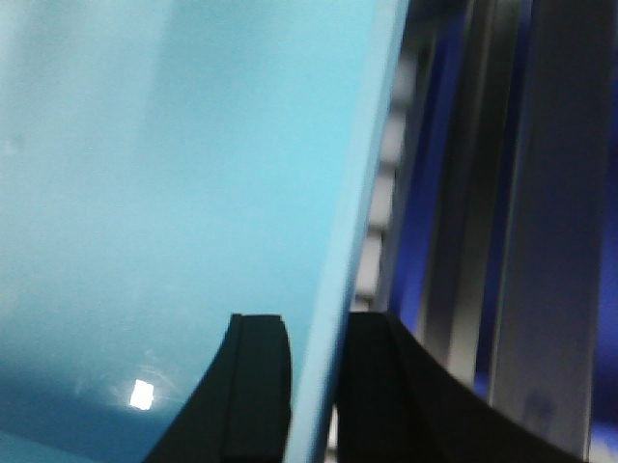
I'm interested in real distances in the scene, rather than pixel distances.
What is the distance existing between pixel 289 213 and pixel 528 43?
169 millimetres

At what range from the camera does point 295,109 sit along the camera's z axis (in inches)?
7.99

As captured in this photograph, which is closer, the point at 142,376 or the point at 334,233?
the point at 334,233

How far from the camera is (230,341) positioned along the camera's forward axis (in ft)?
0.318

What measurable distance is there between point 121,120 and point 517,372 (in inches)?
7.96

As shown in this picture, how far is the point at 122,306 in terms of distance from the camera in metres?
0.191

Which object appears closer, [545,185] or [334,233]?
[334,233]

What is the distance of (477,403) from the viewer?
0.080m

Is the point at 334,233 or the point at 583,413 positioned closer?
the point at 334,233

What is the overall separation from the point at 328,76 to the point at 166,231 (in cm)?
9.8

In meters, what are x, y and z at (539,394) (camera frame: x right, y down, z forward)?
(0.096, 0.075, 0.199)

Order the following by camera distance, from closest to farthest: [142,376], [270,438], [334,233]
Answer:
[270,438], [334,233], [142,376]

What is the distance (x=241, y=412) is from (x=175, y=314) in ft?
0.387

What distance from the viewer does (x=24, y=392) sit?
19.3 cm

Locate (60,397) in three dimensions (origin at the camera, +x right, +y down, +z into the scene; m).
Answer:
(-0.099, 0.073, 0.191)

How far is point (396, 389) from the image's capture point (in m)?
0.085

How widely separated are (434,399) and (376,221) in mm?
196

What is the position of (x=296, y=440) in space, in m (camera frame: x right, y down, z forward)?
(-0.002, 0.042, 0.088)

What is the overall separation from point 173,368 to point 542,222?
0.176 meters

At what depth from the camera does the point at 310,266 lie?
204mm

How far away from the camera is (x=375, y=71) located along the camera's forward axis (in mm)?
133

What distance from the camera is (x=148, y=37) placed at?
21.2 centimetres

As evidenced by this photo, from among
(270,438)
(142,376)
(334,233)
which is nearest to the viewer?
(270,438)
